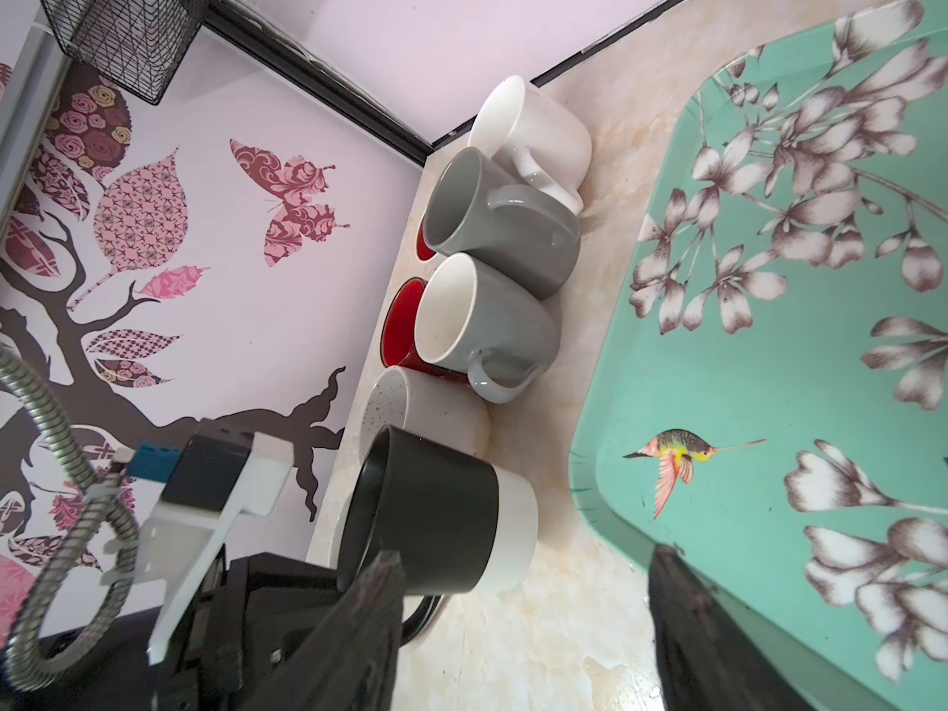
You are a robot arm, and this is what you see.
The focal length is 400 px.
Q1. What's the left/right, up/down, in/out move that gets the jaws onto the tray seen at [863, 311]? Roughly is fine.
A1. Right: 163 millimeters, up: 14 millimeters, forward: 119 millimeters.

Q2. Give the lateral move that would center the gripper on the handle seen at [533, 172]. Roughly is fine.
A2. Right: 4 millimeters.

Q3. how far is the speckled mug seen at [437, 409] away from the gripper tips
Roughly is fine.
A3. 251 millimeters.

Q4. How far forward of the tool tip is the handle seen at [533, 172], along the tool axis? Roughly is fine.
A4. 278 millimeters.

